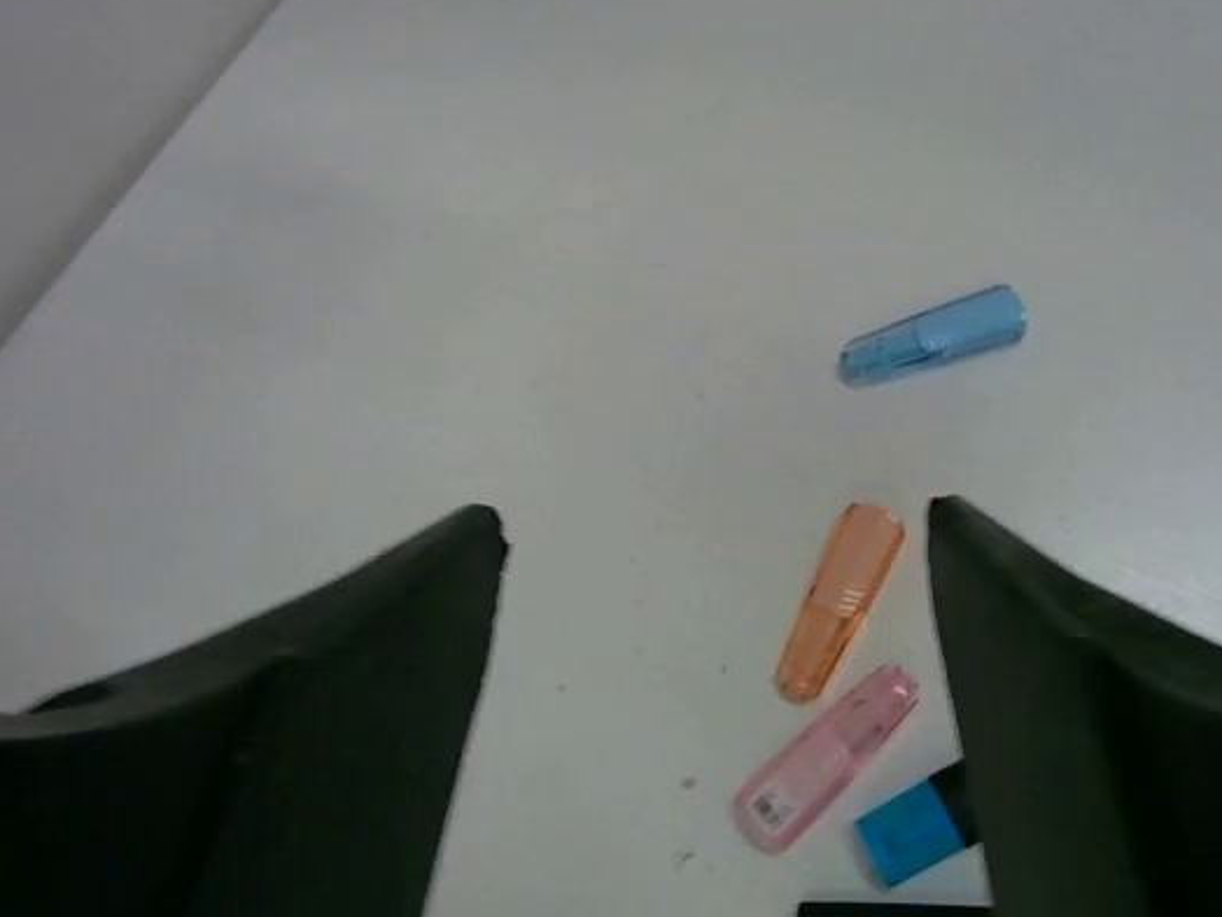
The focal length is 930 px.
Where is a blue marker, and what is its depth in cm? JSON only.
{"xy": [982, 323], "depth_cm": 41.0}
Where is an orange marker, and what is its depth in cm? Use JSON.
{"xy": [868, 535], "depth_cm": 38.2}
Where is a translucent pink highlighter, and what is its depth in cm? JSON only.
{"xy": [801, 780], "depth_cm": 34.9}
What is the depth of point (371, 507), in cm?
46.0
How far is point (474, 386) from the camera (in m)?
0.477
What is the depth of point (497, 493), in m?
0.446
